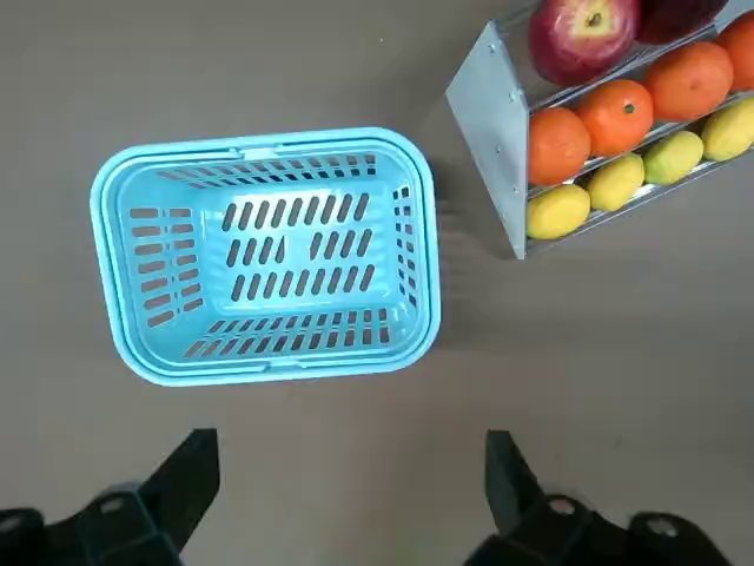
From the wrist cam's point of view, where is the apple at column 580, row 38 relative to the gripper's aim, horizontally and vertically? Tell me briefly.
Roughly 150 mm to the right and 208 mm up.
Project the fingertip-to-apple at column 580, row 38 vector onto the approach axis: how long is it? Tell me briefly.
Around 201 mm forward.
